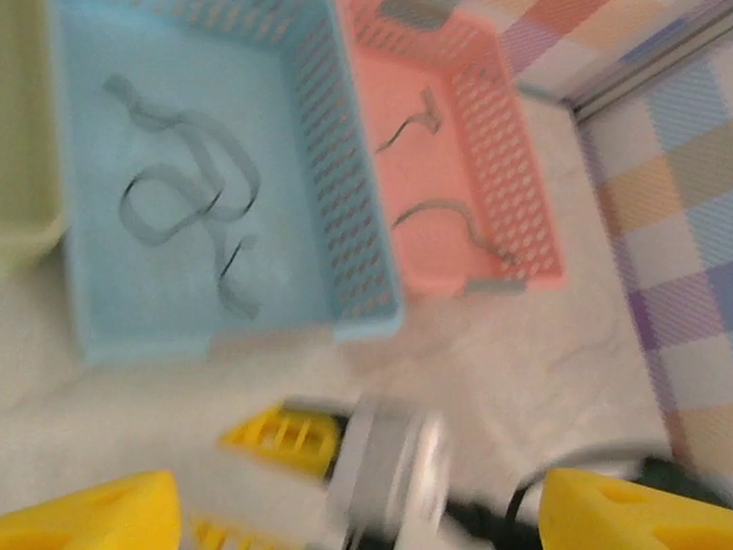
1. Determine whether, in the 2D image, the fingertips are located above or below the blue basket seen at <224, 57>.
In the 2D image, the fingertips are below the blue basket seen at <224, 57>.
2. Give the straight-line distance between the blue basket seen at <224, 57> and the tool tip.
About 448 millimetres from the blue basket seen at <224, 57>.
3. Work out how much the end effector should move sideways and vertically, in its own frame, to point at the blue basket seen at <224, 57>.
The sideways and vertical offset from the gripper's axis to the blue basket seen at <224, 57> is 111 millimetres left and 57 millimetres up.
